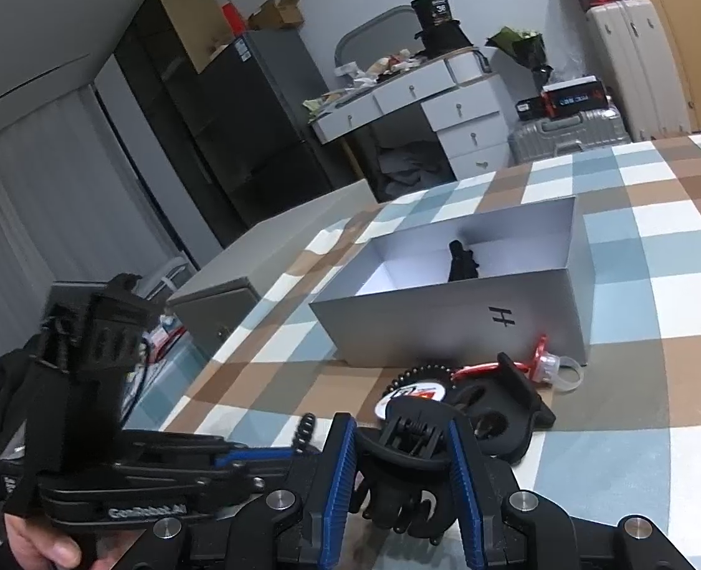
Need to know the nearer one: the spot at pixel column 223, row 150 or the spot at pixel column 109, row 202.
Answer:
the spot at pixel column 223, row 150
Looking at this photo, what's the depth of the spot at pixel column 473, row 47?
Answer:
about 148 centimeters
If you measured straight from the spot at pixel column 109, row 202 to the spot at pixel column 473, row 47 with a ruler, what would you get?
Answer:
about 313 centimeters
Is the spot at pixel column 205, row 156 nearer to the point the photo was taken from than the spot at pixel column 571, row 504? Return a boolean.
Answer:
false
Tell which is farther away: the spot at pixel column 154, row 257 or the spot at pixel column 279, row 52.
Answer:
the spot at pixel column 154, row 257
what's the real distance the spot at pixel column 279, row 52 to the spot at pixel column 571, row 504
Answer:
about 243 centimeters
